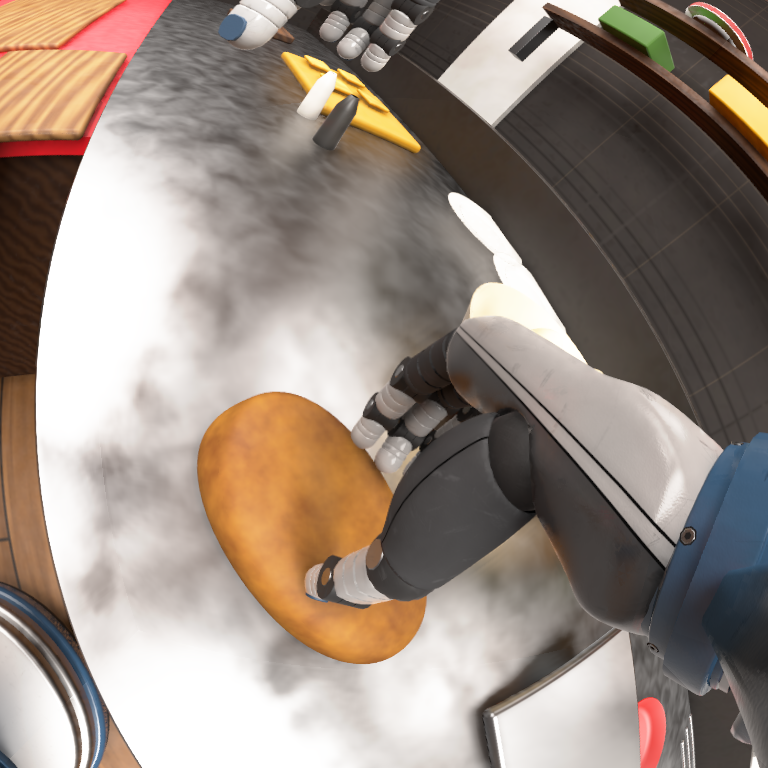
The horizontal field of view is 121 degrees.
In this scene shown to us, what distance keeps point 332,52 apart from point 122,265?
211.0 centimetres

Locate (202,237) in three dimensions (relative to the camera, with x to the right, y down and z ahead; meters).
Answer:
(-0.193, -0.155, 0.332)

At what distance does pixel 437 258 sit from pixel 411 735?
2.183 ft

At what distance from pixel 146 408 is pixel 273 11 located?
25.5 centimetres

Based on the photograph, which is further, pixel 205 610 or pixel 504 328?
pixel 205 610

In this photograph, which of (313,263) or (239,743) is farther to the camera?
(313,263)

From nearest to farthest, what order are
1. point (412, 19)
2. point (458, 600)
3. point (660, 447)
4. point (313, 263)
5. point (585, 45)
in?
point (660, 447), point (412, 19), point (458, 600), point (313, 263), point (585, 45)

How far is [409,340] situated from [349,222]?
21.5cm

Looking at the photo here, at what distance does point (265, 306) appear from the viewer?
1.116 ft

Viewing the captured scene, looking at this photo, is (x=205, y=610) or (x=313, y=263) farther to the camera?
(x=313, y=263)

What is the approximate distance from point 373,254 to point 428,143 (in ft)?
2.870

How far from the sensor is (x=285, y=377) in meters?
0.315

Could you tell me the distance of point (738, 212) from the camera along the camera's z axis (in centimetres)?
96.3

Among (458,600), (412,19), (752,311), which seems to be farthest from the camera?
(752,311)

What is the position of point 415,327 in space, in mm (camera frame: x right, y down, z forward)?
(41, -73, 468)

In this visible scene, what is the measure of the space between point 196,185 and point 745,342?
6.474ft

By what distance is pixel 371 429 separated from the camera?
0.812 ft

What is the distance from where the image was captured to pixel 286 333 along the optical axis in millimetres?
340

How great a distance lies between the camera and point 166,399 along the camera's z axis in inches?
9.47

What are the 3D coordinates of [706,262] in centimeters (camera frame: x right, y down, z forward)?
(148.8, -56.1, 114.6)

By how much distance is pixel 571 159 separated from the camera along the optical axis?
1.562m

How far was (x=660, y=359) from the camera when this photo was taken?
2.123 feet

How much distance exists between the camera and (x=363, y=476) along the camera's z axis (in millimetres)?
245
